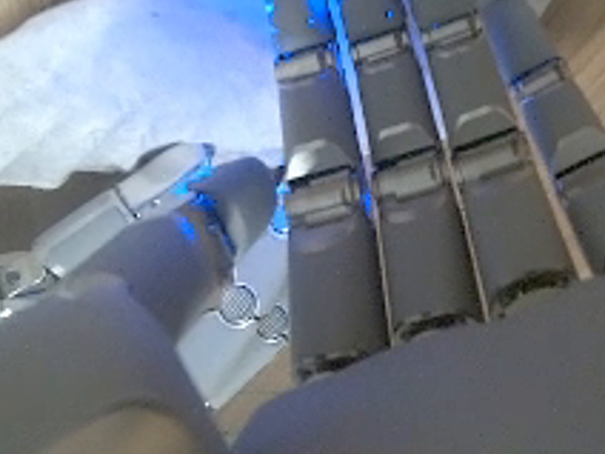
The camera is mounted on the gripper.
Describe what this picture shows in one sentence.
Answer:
A grey robotic hand with jointed fingers is seen close up, with blue light on parts of it, a silvery metallic object by the thumb, and a crumpled white material behind it on a wood-toned surface.
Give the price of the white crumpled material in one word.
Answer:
Unknown
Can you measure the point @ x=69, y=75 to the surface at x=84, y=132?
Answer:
22 mm
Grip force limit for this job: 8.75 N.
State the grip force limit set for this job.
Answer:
8.75 N
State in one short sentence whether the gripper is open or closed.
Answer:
The hand looks open, with its four fingers extended.
